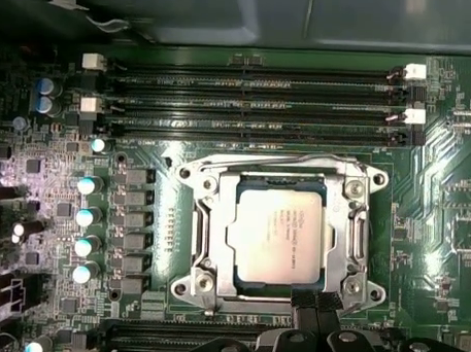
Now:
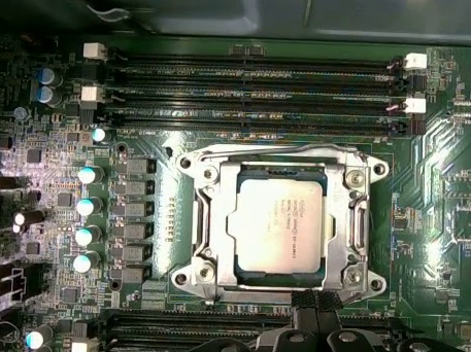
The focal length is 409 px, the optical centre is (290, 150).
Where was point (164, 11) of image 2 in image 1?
[163, 21]
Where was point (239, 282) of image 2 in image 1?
[238, 293]
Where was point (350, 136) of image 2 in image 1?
[350, 146]
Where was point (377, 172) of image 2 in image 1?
[377, 182]
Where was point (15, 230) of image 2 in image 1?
[15, 240]
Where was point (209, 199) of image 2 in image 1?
[209, 209]
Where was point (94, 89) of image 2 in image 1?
[93, 99]
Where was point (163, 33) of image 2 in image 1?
[162, 43]
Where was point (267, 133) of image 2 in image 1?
[266, 143]
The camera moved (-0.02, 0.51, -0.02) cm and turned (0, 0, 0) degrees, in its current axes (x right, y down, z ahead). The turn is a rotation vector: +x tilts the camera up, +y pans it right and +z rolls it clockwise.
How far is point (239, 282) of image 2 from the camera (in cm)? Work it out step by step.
In image 1: (238, 293)
Lens distortion: small
Without the rotation = (238, 293) rotated by (0, 0, 0) degrees = (238, 293)
Parallax in y = 293 − 282 = 11 px
Pixels from centre = 293 − 150 = 143 px
Depth = (focal length × move down − pixels from centre × move ahead) ÷ parallax = (409 × 0.51 − 143 × (-0.02)) ÷ 11 = (208.59 − (-2.86)) ÷ 11 = 211.45 ÷ 11 = 19.2 cm
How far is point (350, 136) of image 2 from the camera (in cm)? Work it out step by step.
In image 1: (350, 146)
Lens distortion: small
Without the rotation = (350, 146) rotated by (0, 0, 0) degrees = (350, 146)
Parallax in y = 146 − 136 = 10 px
Pixels from centre = 146 − 150 = -4 px
Depth = (focal length × move down − pixels from centre × move ahead) ÷ parallax = (409 × 0.51 − (-4) × (-0.02)) ÷ 10 = (208.59 − 0.08) ÷ 10 = 208.51 ÷ 10 = 20.9 cm
